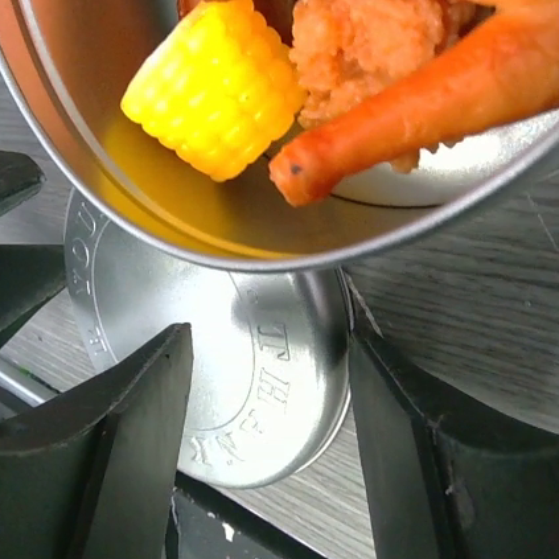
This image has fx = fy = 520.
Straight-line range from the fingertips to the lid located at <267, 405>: 2.6 cm.
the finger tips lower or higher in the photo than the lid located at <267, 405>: Higher.
